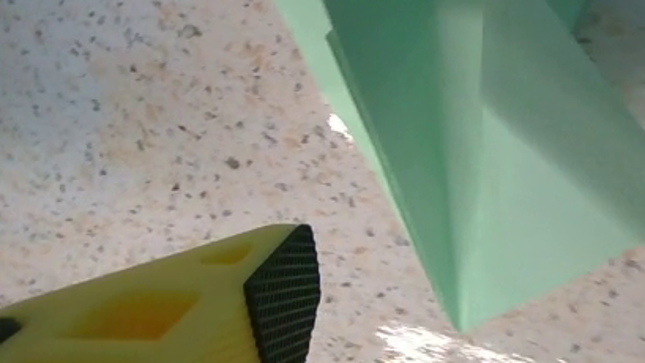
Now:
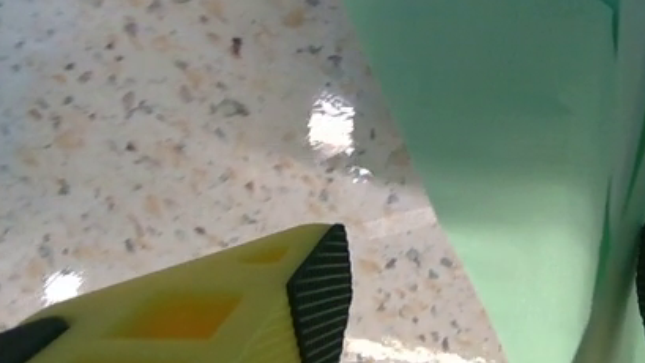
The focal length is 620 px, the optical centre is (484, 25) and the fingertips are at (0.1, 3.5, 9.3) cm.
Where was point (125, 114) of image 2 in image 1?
[127, 44]
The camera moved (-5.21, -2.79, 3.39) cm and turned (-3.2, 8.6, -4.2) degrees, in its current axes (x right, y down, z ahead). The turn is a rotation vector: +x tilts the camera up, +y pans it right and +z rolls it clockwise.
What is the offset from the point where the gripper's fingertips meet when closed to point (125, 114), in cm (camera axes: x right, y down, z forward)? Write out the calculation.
Same point in image 1: (127, 44)
Lens distortion: small
Without the rotation = (127, 44) rotated by (3.2, -8.6, 4.2) degrees = (-9, -23)
Shift in y = -23 - 114 = -137 px
Pixels from centre = -23 - 25 = -48 px
Depth = (focal length · move down - pixels from centre · move ahead) / shift = (620 · (-2.79) - (-48) · 3.39) / (-137) = (-1729.8 - (-162.72)) / (-137) = -1567.08 / (-137) = 11.4 cm
Right of the camera = (x - centre x) · depth / focal length = (125 - 484) · 11.4 / 620 = -6.6 cm
Down from the camera = (y - centre y) · depth / focal length = (114 - 25) · 11.4 / 620 = 1.6 cm
Offset = (right, down, depth) - fingertips = (-6.6, 1.6, 11.4) - (0.1, 3.5, 9.3) = (-6.7, -1.9, 2.1) cm
Would the fingertips close on that exact spot? no
